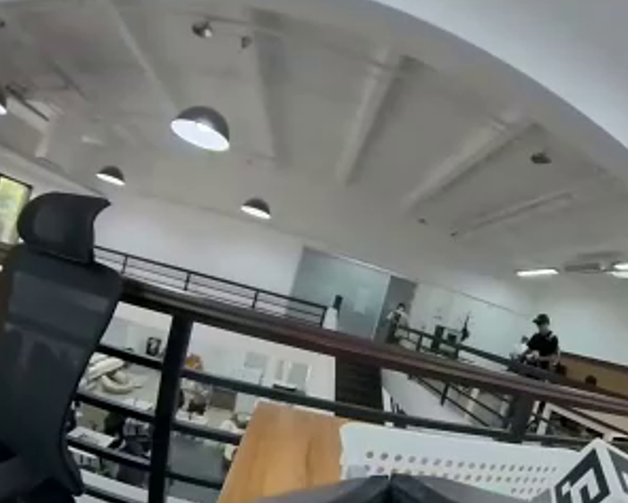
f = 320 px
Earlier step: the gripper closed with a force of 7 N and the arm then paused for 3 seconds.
Q: From where this photo was taken, how far away is the ceiling lamps at pixel 202,130? Report lengths in m. Leave out the unit.
A: 2.74
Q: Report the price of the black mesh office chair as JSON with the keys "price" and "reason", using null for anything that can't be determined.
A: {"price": null, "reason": "The price of the chair can't be told from the photo."}
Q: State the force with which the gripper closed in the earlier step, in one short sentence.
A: The gripper closed with a force of 7 N.
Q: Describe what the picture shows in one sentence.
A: A tilted view from an upper level of an open office shows a black mesh chair, a dark railing, a white perforated basket by a wooden surface, dome lamps on a white ceiling, and a person in dark clothes and a cap in the background.
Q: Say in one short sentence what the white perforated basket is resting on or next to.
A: The white perforated basket is next to a wooden surface.
